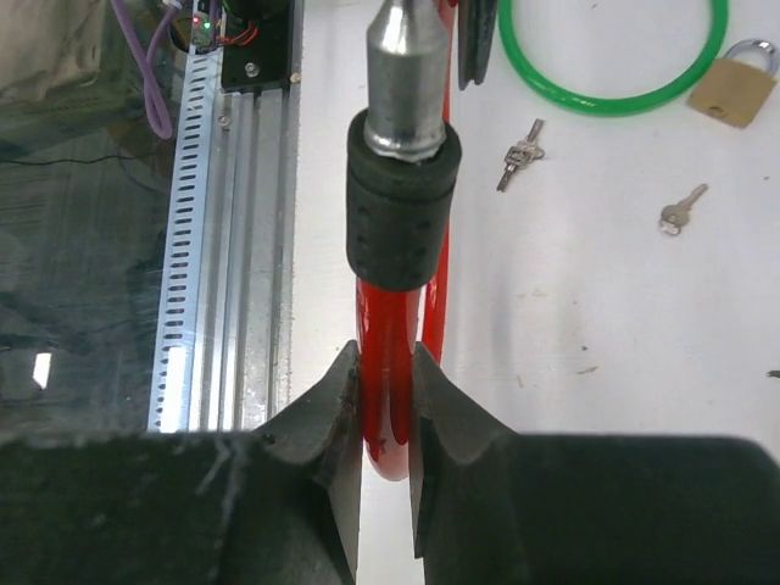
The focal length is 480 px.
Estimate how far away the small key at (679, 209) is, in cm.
37.9
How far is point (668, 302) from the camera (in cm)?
34.9
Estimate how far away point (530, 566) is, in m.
0.03
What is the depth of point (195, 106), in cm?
47.2
